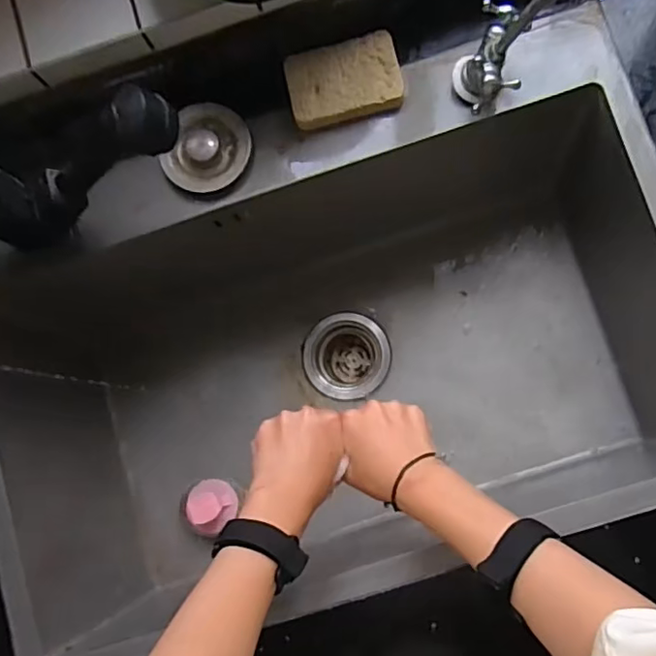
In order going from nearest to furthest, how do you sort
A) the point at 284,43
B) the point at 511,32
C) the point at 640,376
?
the point at 511,32 < the point at 284,43 < the point at 640,376

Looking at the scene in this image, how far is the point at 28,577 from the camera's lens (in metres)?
0.554

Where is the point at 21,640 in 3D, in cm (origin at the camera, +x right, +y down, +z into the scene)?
(-27.2, 28.1, 53.2)

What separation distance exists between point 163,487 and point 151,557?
8.5cm

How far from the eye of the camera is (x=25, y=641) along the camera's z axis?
1.745 ft

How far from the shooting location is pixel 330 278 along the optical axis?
0.758 m

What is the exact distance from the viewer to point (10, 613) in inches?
21.16

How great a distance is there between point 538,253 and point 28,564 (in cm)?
63.9

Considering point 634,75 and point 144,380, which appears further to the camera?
point 144,380

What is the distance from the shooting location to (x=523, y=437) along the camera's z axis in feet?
2.238

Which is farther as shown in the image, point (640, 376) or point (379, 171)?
point (379, 171)

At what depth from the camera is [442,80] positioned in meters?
0.569

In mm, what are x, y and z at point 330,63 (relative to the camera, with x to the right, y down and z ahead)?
(5, -242, 564)

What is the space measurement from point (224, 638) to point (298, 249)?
1.638 feet

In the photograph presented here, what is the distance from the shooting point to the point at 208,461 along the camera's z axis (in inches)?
29.85

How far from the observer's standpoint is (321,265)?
2.479 ft

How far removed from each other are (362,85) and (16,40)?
297 mm

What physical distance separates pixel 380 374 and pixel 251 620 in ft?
1.322

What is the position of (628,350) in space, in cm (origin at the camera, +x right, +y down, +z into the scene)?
(34.8, 2.6, 64.7)

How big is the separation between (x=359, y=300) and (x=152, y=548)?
0.403 metres

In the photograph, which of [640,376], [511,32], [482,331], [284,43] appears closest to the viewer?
[511,32]

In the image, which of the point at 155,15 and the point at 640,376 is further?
the point at 640,376

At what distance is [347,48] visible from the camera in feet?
1.847
